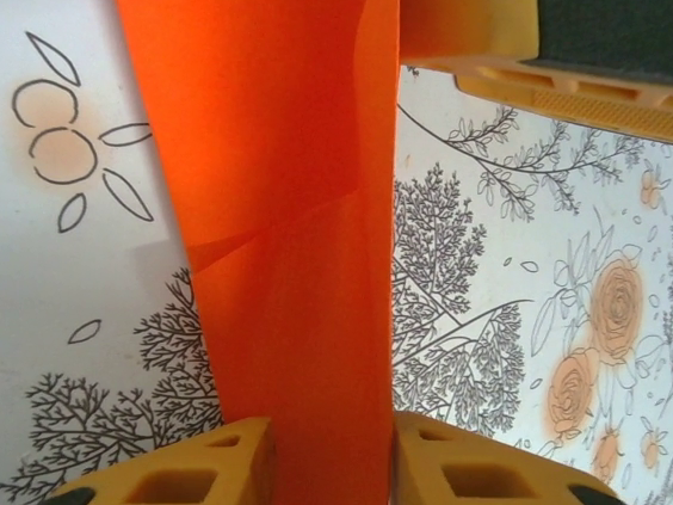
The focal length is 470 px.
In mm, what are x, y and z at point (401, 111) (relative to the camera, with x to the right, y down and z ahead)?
(16, -34, 115)

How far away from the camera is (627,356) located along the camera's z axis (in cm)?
18.5

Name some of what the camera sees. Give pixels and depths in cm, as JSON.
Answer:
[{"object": "paper", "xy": [290, 214], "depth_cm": 8.8}]

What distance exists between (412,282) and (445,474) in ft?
0.18

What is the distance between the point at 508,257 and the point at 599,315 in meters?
0.06

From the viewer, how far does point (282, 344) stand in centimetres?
8.8

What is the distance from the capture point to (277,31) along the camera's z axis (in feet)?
0.27

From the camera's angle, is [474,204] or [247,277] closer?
[247,277]

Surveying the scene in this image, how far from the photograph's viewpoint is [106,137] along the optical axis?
3.04 inches

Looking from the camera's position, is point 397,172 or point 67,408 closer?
point 67,408

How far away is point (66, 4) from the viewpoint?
2.90 inches

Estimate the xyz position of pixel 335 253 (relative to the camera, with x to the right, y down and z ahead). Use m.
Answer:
(0.000, 0.000, 0.085)

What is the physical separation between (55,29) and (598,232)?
6.74 inches

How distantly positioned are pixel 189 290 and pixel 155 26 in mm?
46

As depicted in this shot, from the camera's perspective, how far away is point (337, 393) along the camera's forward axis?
8.7cm

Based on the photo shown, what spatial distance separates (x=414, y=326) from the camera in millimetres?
119

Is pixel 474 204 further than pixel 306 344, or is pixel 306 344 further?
pixel 474 204

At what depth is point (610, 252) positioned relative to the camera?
17.6 cm
